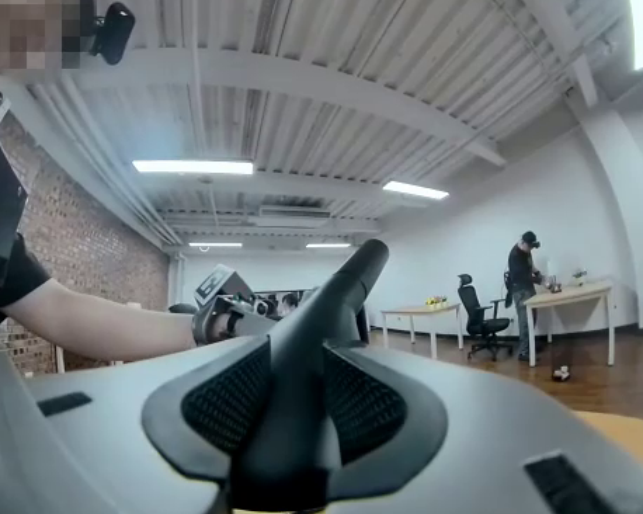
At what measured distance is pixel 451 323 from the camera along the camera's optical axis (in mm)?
3503

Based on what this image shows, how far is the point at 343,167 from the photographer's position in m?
2.927

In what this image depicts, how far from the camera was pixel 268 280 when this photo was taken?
477.9 centimetres

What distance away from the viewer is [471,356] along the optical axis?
8.299 feet

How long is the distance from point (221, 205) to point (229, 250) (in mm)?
1294

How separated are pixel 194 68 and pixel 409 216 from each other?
426.4 cm

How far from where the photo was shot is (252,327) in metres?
0.218

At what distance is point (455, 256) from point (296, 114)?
3.288 metres

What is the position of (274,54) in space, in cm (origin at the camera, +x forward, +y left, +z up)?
(119.9, 32.7, 159.4)

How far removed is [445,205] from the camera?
3471 mm

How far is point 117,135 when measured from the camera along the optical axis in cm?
151.0

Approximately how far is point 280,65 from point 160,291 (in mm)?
5024

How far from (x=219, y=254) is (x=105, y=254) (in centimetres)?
256.8

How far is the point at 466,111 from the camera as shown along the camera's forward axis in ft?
6.252

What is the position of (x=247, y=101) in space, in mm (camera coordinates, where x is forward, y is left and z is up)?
(1635, 684, 1494)

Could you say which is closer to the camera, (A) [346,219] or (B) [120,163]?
(B) [120,163]

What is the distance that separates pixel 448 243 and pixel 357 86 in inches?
118.60

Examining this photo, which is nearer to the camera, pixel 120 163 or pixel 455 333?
pixel 120 163

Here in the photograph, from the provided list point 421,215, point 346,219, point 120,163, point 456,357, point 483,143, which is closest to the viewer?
point 120,163

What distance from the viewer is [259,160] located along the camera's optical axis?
2.545 metres

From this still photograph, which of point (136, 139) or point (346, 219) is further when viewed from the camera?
point (346, 219)

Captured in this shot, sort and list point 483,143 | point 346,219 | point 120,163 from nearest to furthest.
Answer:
point 120,163, point 483,143, point 346,219

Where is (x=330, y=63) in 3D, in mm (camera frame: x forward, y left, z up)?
(1367, -127, 1612)
